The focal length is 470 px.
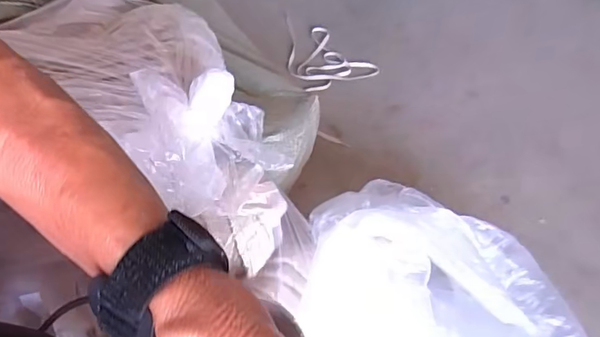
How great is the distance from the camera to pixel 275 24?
1.16 metres

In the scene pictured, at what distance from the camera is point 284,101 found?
2.227 feet

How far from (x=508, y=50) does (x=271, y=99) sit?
24.04 inches

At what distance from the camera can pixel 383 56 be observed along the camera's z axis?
1.05 m

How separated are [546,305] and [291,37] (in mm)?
718

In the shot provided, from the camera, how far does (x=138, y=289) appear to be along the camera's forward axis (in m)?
0.16

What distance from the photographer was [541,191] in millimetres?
884

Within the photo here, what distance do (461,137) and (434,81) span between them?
5.53 inches

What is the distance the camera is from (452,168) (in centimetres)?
89.5

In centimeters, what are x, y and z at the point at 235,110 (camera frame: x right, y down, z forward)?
(-7.2, -6.0, 51.1)

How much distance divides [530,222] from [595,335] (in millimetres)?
183

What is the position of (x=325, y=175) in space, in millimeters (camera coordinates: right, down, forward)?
(37, 15, 854)

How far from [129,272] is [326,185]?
27.25 inches

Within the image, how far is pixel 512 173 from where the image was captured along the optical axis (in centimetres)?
89.8

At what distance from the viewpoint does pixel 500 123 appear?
955mm

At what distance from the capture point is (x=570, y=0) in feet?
3.96

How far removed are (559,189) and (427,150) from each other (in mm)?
217

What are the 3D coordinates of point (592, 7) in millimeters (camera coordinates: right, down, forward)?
(604, -334, 1202)
